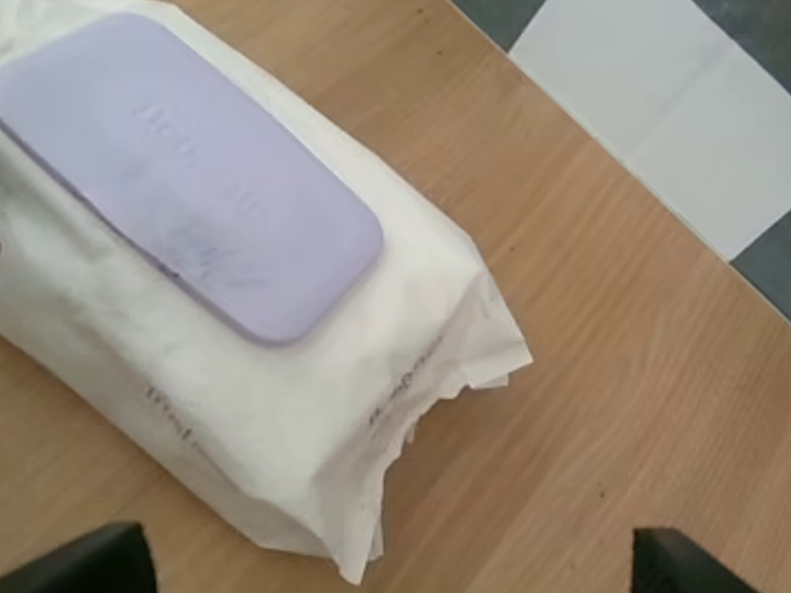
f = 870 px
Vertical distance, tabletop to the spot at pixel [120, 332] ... 7 centimeters
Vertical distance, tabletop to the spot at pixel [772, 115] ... 7 centimeters
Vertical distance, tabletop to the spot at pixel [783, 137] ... 7 centimeters
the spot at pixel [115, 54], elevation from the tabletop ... 8 centimeters
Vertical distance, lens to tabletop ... 31 centimeters
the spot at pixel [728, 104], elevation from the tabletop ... 6 centimeters
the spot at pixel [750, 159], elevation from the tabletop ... 5 centimeters
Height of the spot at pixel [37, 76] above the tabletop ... 8 centimeters
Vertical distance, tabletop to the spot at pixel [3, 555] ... 0 centimeters
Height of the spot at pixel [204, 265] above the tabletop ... 8 centimeters
